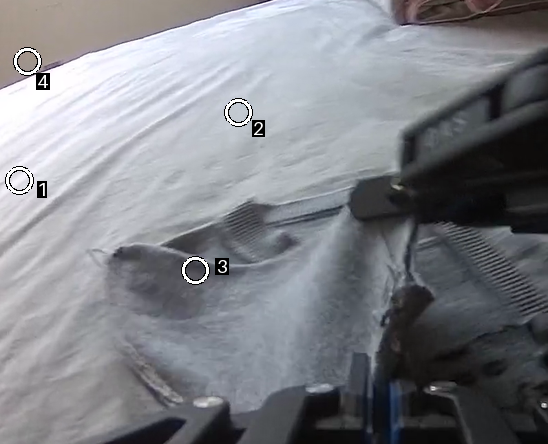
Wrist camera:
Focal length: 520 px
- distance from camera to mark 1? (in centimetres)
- approx. 52.0cm
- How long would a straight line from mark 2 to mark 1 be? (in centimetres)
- approx. 25.5cm
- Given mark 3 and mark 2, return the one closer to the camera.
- mark 3
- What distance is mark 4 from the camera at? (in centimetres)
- approx. 202.0cm
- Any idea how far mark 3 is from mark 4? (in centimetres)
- approx. 218.2cm
